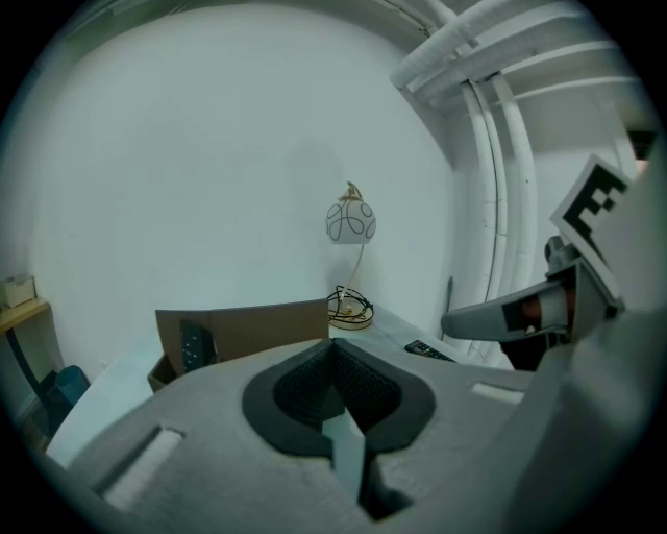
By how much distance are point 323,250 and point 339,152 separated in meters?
0.408

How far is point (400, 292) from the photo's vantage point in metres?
0.778

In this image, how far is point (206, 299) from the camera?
45.8cm

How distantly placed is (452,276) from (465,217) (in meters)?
0.422

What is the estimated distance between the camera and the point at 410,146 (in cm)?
68.8

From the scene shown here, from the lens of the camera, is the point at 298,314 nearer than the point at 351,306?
Yes

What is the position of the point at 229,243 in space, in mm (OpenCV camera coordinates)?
(-345, -70, 470)

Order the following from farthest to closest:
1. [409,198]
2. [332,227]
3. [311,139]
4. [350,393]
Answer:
[409,198] → [311,139] → [332,227] → [350,393]

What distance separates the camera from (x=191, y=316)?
0.151 m

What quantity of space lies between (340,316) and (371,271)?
12.75 inches

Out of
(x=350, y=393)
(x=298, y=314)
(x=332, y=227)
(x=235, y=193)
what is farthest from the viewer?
(x=235, y=193)

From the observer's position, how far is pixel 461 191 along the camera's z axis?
0.852 metres

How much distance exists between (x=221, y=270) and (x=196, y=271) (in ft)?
0.299

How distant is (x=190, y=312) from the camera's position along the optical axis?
6.00 inches

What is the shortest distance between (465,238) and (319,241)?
987 millimetres

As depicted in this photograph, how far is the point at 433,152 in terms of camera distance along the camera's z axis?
0.760 m

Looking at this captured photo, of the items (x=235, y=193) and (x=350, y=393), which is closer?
(x=350, y=393)

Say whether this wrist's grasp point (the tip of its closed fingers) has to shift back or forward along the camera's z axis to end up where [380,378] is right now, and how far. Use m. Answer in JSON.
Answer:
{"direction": "back", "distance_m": 0.051}

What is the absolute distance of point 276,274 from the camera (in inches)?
21.42

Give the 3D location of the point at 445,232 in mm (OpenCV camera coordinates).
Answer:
(719, -208, 871)

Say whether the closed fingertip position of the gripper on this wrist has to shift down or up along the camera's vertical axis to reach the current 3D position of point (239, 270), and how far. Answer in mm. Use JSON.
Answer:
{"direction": "up", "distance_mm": 32}

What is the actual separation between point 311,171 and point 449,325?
2.008 ft

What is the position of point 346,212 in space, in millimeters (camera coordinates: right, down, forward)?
(31, -120, 348)

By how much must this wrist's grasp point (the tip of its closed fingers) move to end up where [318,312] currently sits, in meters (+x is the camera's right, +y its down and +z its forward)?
(-0.029, 0.016, 0.111)

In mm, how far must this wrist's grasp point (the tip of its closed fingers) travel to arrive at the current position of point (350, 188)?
382

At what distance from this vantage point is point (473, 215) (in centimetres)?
80.6

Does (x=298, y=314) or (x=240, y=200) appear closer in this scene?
(x=298, y=314)
